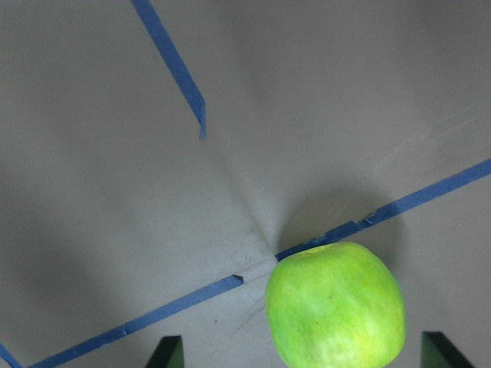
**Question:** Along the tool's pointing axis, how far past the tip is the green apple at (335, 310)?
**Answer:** Roughly 50 mm

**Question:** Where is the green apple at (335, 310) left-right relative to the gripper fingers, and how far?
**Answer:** Right 23 mm

